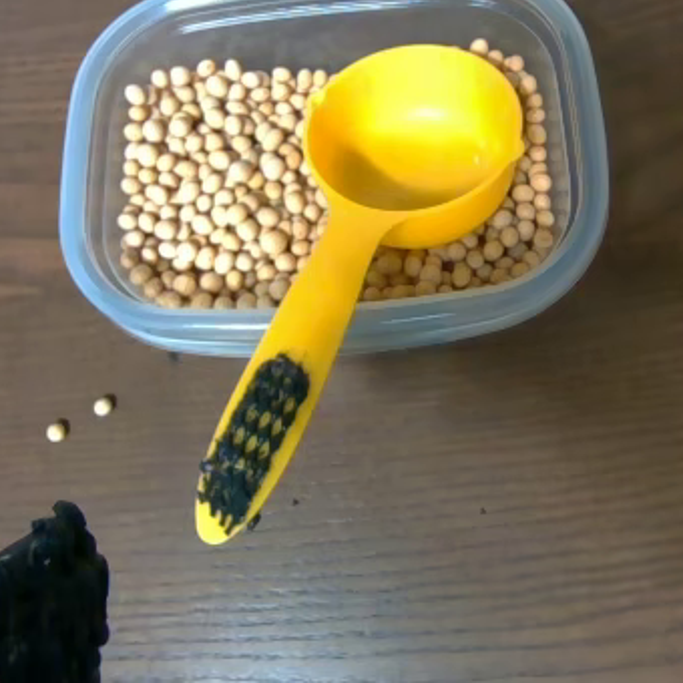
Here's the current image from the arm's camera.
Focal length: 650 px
Measured sideways from the fingers, the position of the yellow scoop near (x=414, y=147) is 3 millimeters to the right.
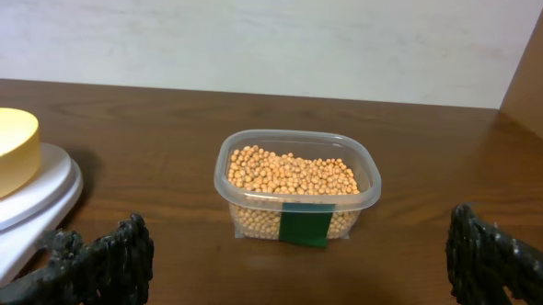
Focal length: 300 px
Measured sideways from the fingers, the position of the scale near (x=35, y=208) is 232 millimeters to the left.
